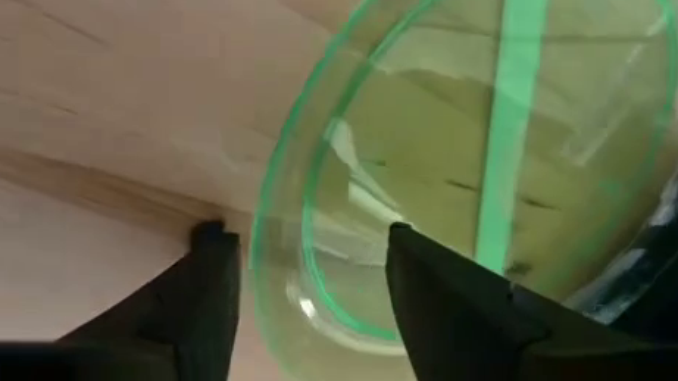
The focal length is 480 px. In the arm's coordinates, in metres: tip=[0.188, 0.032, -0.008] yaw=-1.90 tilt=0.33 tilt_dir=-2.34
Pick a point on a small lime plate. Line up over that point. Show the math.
Small lime plate: pixel (499, 113)
Spot straight below the gripper: (305, 219)
Error right in the picture ≈ 0.052 m
Error up in the picture ≈ 0.021 m
Picture right, in the arm's axes = (cos(yaw), sin(yaw)) = (cos(-1.90), sin(-1.90)) = (-0.323, -0.946)
Picture up, in the arm's axes = (-sin(yaw), cos(yaw)) = (0.946, -0.323)
Move = error right · picture right + error up · picture up = 0.052 · (-0.323, -0.946) + 0.021 · (0.946, -0.323) = (0.003, -0.056) m
Goal = tip + move = (0.188, 0.032) + (0.003, -0.056) = (0.191, -0.024) m
Distance to move = √(0.003² + (-0.056)²) = 0.056 m
Lined up before moving (within 0.02 m)? 0.056 ≥ 0.02, so no
